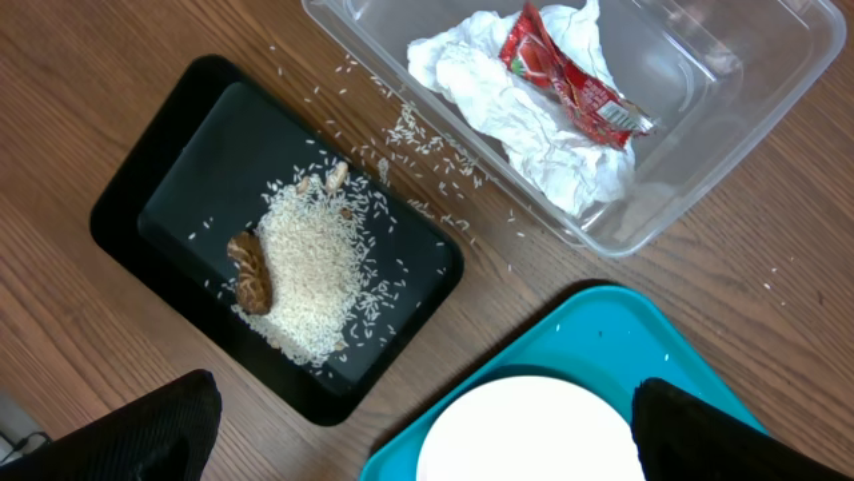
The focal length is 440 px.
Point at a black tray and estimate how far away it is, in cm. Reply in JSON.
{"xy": [223, 144], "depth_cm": 37.5}
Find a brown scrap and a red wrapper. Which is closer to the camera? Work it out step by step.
Brown scrap: pixel (254, 289), depth: about 36.2 cm
Red wrapper: pixel (606, 115), depth: about 30.1 cm
Depths: 30.1 < 36.2
Closer to the camera: red wrapper
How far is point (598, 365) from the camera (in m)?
0.357
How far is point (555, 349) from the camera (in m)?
0.360
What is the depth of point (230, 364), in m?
0.389
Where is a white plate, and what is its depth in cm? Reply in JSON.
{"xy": [529, 428], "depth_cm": 36.1}
